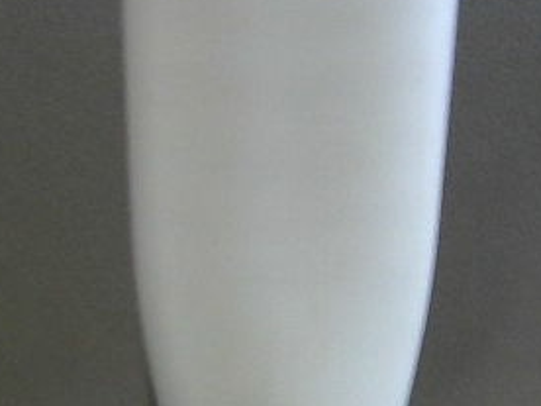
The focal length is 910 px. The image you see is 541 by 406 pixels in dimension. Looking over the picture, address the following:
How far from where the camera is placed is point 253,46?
149 millimetres

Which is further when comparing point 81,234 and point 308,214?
point 81,234

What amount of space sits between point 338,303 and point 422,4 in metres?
0.054

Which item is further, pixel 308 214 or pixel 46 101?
pixel 46 101

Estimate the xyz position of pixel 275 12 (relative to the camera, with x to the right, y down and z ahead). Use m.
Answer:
(0.001, -0.031, 0.149)

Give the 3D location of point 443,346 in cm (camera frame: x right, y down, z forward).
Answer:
(3.5, 2.9, 18.6)

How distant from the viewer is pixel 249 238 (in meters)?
0.148

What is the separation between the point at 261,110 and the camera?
0.489 feet

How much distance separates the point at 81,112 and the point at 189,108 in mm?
30

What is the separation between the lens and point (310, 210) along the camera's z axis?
15.0 cm

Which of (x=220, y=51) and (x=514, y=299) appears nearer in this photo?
(x=220, y=51)

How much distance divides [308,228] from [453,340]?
53mm

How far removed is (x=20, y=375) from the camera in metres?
0.181

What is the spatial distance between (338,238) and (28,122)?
0.065m

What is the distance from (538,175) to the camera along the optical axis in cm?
18.1

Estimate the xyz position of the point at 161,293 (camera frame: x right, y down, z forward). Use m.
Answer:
(-0.019, 0.016, 0.154)

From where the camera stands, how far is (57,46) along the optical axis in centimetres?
17.0

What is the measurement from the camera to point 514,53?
177 mm

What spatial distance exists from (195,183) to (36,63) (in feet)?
0.143

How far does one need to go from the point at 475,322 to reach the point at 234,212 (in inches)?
2.52

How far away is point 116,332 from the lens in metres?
0.181
